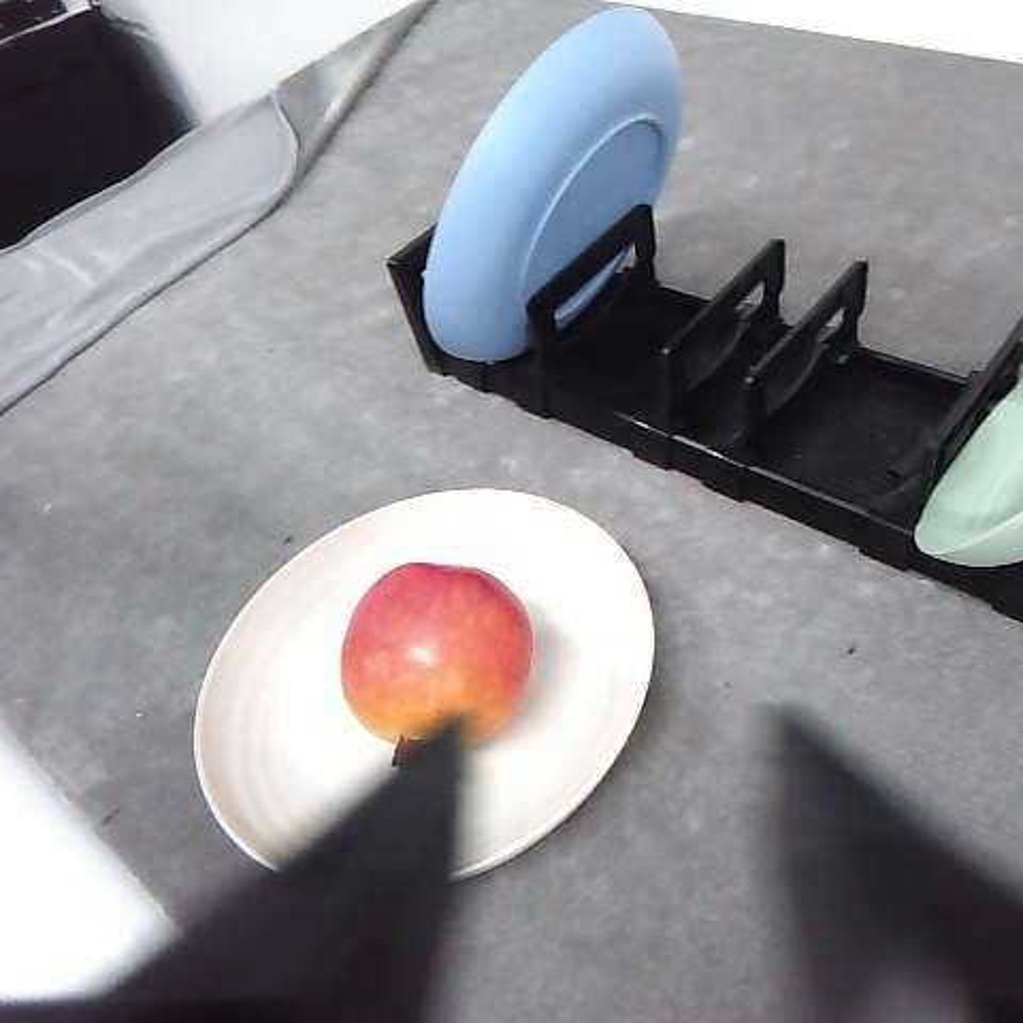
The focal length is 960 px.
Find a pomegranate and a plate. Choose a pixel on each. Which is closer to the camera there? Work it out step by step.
Pomegranate: at (437, 651), depth ≈ 37.1 cm
Plate: at (578, 619), depth ≈ 44.8 cm
Compare the depths: 37.1 < 44.8
Closer: pomegranate
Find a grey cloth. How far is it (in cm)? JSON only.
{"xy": [109, 237], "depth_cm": 77.7}
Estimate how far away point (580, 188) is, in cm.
47.2
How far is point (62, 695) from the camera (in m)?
0.476
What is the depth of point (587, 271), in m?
0.524
